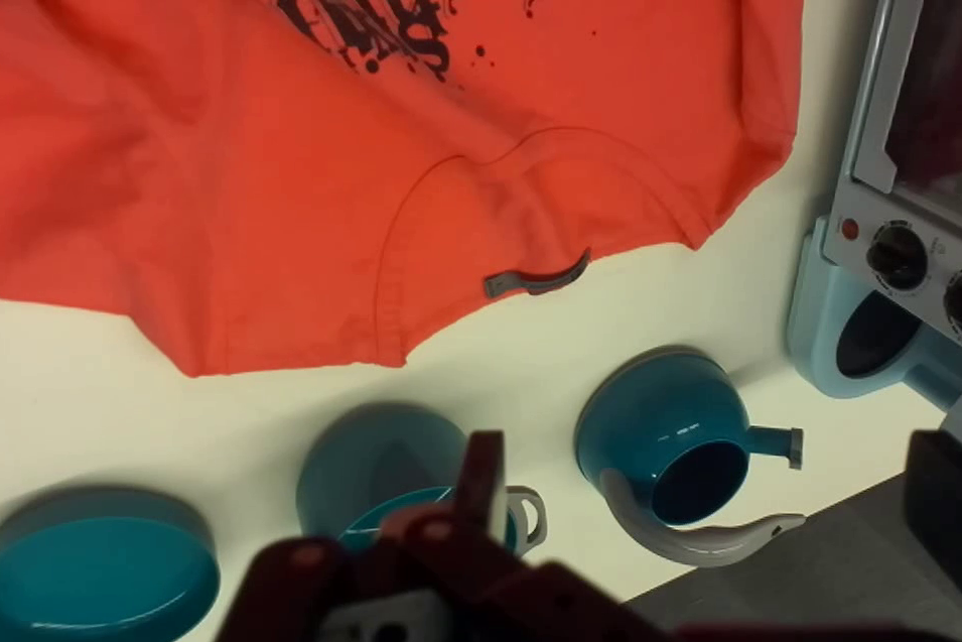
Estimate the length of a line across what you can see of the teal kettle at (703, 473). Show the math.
Real size ≈ 15.1 cm
Opposite edges: (595, 388), (779, 533)
Size in pixels = √((779 - 595)² + (533 - 388)²) = 234 px
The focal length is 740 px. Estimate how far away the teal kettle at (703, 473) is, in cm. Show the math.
Distance from the camera = focal length · real size / size in pixels = 740 · 15.1 / 234 = 47.8 cm
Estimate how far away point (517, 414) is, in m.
0.49
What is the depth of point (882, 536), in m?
0.98
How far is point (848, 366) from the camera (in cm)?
55.4
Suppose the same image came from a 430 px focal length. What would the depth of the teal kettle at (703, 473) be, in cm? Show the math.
Distance from the camera = focal length · real size / size in pixels = 430 · 15.1 / 234 = 27.7 cm
